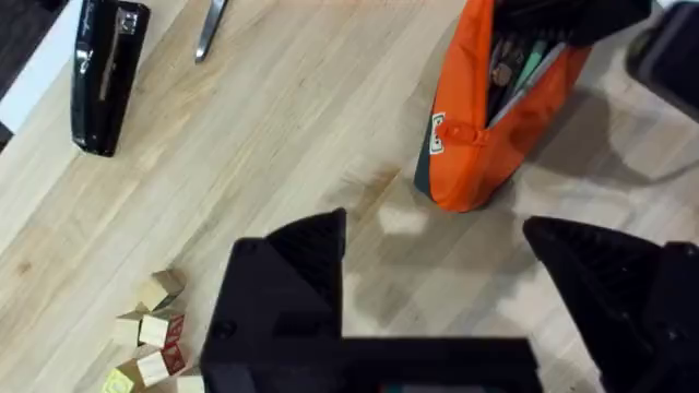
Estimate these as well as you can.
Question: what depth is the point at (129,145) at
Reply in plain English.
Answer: The depth is 47.4 cm.

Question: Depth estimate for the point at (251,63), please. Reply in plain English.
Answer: I'd estimate 45.3 cm.

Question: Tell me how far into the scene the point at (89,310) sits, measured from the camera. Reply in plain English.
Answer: The camera is 47.4 cm from the point at (89,310).

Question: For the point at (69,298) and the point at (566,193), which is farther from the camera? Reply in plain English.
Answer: The point at (69,298).

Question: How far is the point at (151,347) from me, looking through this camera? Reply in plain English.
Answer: The point at (151,347) sits about 46.4 cm away.

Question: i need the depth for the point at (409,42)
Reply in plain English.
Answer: It's roughly 42.3 cm from the lens.

